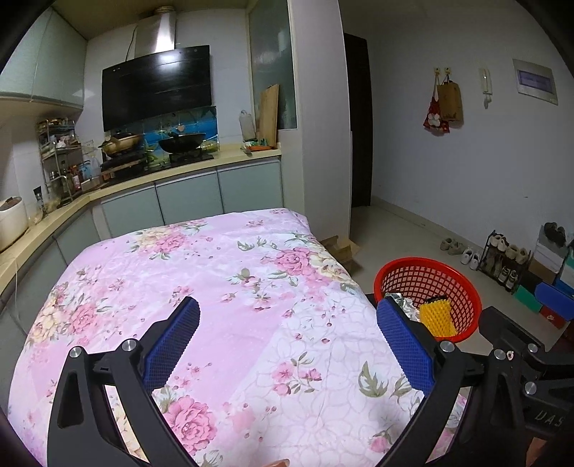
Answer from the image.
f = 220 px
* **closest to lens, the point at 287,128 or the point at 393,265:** the point at 393,265
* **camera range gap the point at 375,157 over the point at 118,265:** 1.859 meters
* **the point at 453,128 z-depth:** 1.278 meters
